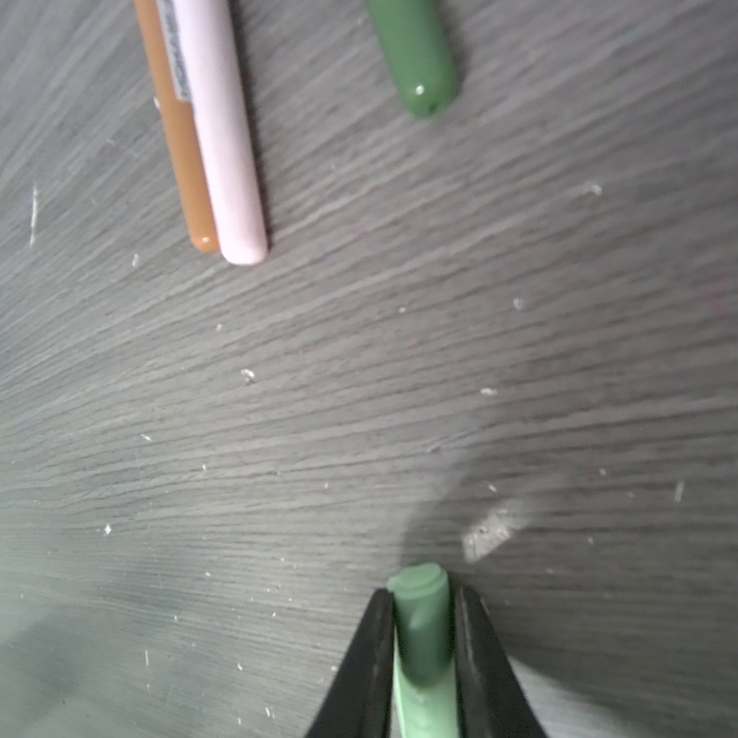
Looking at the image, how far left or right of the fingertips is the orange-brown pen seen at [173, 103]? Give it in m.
0.056 m left
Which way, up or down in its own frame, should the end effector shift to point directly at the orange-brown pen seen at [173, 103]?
up
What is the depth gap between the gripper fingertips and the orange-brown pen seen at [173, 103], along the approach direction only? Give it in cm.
4.8 cm
